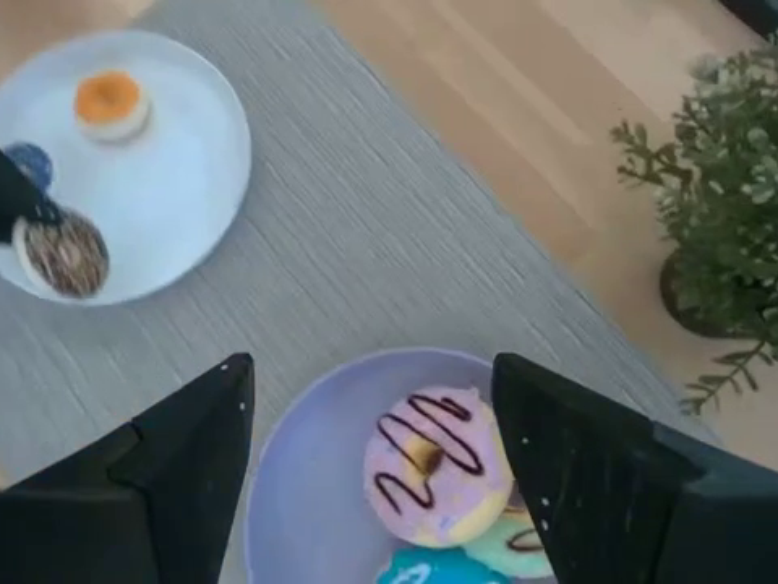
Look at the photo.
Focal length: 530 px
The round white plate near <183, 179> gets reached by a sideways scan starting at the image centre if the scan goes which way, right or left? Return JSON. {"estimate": "left"}
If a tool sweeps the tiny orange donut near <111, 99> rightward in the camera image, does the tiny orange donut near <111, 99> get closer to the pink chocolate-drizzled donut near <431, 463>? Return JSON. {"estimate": "yes"}
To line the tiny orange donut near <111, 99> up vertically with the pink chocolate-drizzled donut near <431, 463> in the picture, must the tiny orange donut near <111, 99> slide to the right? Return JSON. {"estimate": "yes"}
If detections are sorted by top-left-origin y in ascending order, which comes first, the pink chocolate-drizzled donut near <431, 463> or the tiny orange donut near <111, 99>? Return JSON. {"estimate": "the tiny orange donut"}
